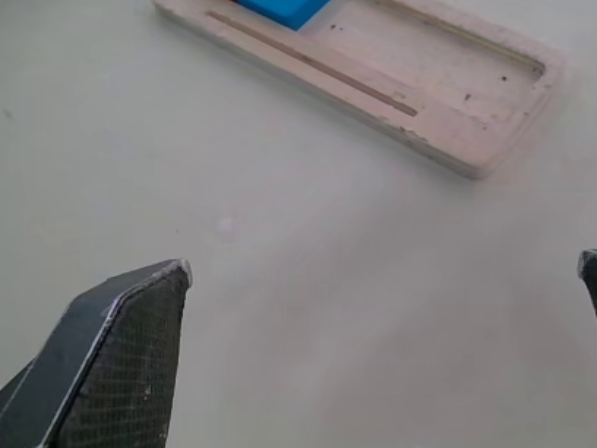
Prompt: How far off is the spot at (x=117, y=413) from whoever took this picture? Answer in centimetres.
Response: roughly 7.0 centimetres

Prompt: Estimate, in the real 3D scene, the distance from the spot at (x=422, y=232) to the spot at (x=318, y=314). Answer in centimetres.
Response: roughly 4.0 centimetres

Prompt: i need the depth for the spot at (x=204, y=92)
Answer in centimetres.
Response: roughly 23.0 centimetres

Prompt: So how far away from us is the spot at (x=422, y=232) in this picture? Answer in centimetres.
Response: roughly 17.5 centimetres

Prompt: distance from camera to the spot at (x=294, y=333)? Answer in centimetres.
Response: roughly 16.6 centimetres

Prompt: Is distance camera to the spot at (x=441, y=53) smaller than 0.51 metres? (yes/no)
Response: yes

